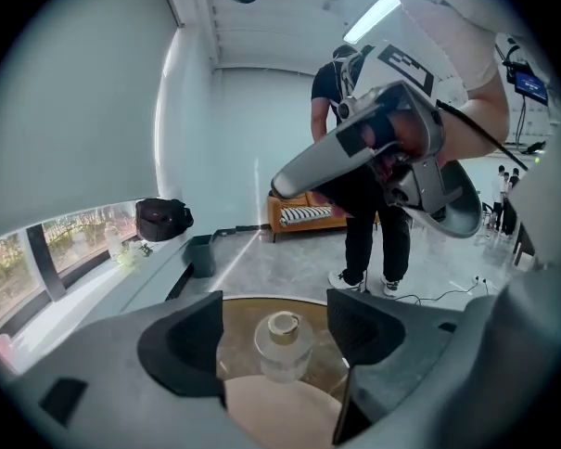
**Question:** Quick one: depth of the orange sofa at [299, 226] in metres? Answer in a sentence.
**Answer:** The orange sofa at [299, 226] appears at a camera distance of 1.737 m.

**Question:** Find the depth of pixel [387, 200]. In metres, please. Tell me briefly.
**Answer:** Pixel [387, 200] sits 0.136 m from the camera.

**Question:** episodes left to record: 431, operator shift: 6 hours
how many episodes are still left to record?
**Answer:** 431 episodes

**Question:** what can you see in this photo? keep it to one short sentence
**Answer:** a clear bottle on a round surface between the gripper jaws, a person in dark clothes, a sofa, a bin, a black bag by the window and another gripper device.

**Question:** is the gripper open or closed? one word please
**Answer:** open

**Question:** which one closer to camera, the grey bin at [202, 255] or the container at [280, 340]? Answer in a sentence.
**Answer:** In this photo, of the grey bin at [202, 255] and the container at [280, 340], the one closer to the camera is the container.

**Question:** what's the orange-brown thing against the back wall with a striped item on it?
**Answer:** a sofa

